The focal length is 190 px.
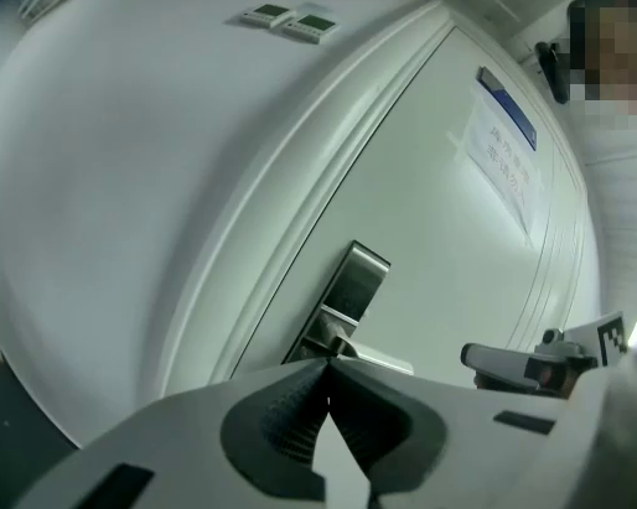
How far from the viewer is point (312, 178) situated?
252mm

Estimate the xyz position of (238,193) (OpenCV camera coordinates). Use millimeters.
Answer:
(-101, -78, 224)

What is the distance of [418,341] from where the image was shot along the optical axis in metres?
0.29

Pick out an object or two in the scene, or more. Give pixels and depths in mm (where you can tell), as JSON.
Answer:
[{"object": "paper notice", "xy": [503, 149]}, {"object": "lock plate", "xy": [352, 285], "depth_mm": 260}]

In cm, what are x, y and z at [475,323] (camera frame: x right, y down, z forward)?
(33.2, 14.2, 30.8)

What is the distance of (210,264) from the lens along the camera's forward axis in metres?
0.22

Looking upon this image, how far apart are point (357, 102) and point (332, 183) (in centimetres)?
15.0

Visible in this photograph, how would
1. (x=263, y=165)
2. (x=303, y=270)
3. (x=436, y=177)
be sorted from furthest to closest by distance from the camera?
1. (x=436, y=177)
2. (x=303, y=270)
3. (x=263, y=165)

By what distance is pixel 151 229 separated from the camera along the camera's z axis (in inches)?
8.89

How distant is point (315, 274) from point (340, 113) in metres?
0.25

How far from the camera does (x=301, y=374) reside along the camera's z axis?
0.08m

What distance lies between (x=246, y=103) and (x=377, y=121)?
21.0 centimetres

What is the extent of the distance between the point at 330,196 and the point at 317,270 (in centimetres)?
10.8

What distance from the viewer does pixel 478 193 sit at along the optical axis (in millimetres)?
301

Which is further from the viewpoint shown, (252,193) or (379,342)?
(379,342)

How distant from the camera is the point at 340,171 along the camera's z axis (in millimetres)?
263

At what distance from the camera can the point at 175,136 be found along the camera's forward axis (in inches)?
8.96
